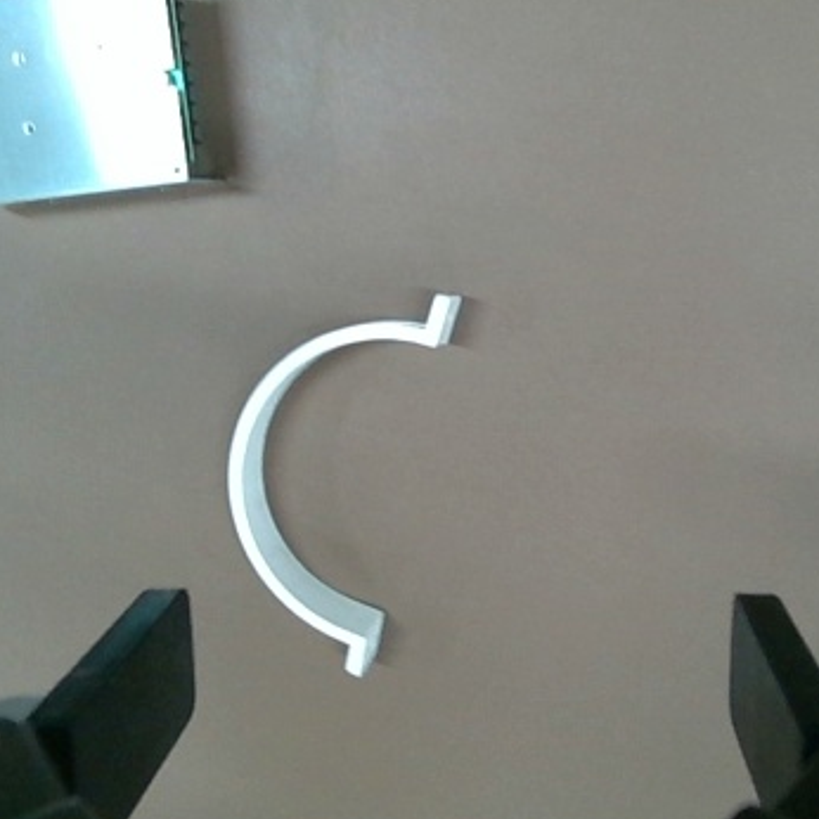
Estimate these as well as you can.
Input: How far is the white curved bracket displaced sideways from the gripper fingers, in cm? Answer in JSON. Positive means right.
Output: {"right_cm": -8.9}
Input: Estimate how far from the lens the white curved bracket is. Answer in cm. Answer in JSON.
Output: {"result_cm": 46.8}
